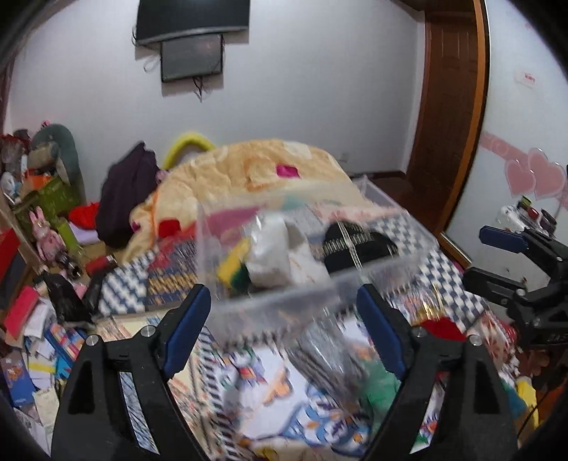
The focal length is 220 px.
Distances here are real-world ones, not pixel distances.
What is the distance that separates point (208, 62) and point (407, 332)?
1.51m

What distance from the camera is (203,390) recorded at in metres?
0.15

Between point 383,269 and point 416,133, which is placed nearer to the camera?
point 383,269

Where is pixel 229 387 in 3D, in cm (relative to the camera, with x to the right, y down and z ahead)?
(-5.2, 14.9, 16.1)

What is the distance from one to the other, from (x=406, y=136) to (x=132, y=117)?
254.9 cm

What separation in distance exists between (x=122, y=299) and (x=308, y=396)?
25.9cm

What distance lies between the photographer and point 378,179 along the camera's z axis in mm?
2163

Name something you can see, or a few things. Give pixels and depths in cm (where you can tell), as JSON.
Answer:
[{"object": "floor", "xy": [392, 194]}, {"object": "clear plastic bin", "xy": [390, 264]}, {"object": "wooden door", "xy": [447, 106], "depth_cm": 137.0}, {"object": "folded yellow quilt", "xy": [256, 170], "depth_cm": 74.0}]

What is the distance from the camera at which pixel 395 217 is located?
27.7 centimetres

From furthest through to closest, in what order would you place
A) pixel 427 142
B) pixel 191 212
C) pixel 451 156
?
pixel 427 142, pixel 451 156, pixel 191 212

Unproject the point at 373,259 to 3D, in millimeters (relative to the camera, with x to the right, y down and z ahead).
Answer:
(103, 35, 234)

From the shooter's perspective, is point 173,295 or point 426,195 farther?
point 426,195

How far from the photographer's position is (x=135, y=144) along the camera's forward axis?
1167 mm

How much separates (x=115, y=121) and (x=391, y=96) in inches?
91.42

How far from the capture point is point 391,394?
0.425 feet

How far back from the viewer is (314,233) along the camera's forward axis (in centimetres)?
33.6

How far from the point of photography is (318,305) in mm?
197

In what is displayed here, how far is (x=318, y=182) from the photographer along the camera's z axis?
74.3 centimetres
